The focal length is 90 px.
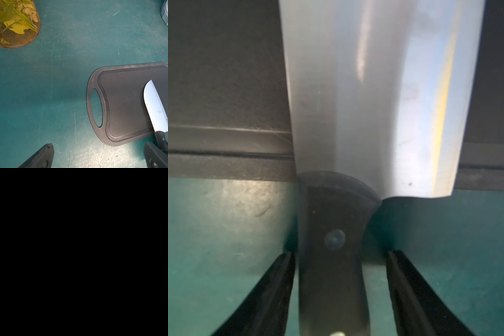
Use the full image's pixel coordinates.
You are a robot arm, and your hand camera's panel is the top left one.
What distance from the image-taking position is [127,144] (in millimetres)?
227

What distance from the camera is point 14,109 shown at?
0.233m

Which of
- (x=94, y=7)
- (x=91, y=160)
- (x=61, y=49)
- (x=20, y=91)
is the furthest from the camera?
(x=94, y=7)

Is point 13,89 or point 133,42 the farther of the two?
point 133,42

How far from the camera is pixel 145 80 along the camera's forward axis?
264 millimetres

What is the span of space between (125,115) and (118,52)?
17.7 centimetres

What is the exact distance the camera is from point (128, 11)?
0.310 meters

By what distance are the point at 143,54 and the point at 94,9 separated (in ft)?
0.663

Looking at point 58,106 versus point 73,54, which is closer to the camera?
point 58,106

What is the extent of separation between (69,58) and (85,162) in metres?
0.245

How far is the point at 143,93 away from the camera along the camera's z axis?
256mm

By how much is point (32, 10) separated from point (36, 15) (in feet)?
0.034

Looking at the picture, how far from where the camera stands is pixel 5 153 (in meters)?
0.215

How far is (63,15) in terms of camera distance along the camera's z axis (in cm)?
28.8

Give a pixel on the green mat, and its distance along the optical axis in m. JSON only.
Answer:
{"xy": [25, 101], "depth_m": 0.237}

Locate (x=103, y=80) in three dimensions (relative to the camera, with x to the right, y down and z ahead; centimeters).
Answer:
(5.6, -0.7, 25.7)

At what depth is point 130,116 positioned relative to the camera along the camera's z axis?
241mm

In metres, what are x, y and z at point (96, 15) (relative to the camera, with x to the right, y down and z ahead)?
(0.040, -0.196, 0.296)
